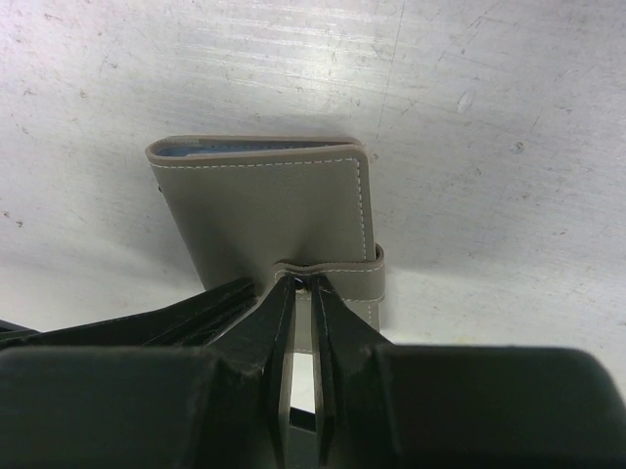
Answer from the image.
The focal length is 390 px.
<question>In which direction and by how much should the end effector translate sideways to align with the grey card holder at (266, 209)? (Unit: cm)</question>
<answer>1.2 centimetres left.</answer>
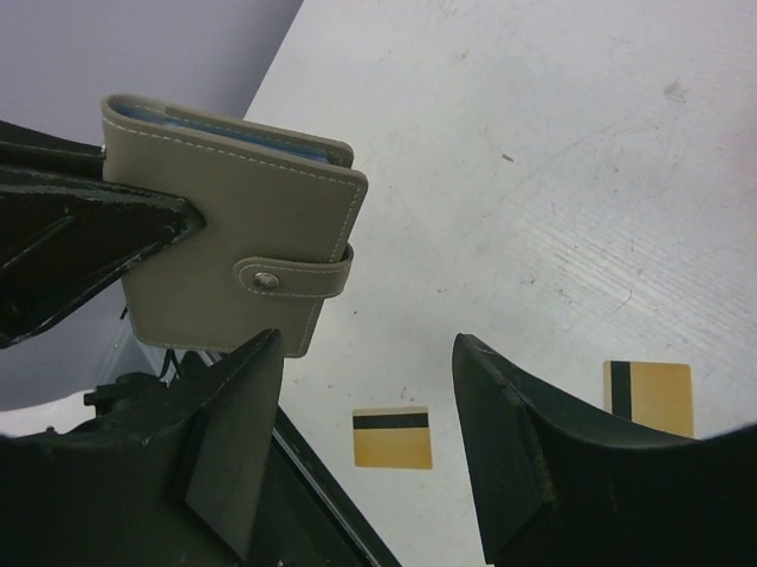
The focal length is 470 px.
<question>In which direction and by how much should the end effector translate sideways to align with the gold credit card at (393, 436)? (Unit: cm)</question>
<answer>1.9 centimetres right.</answer>
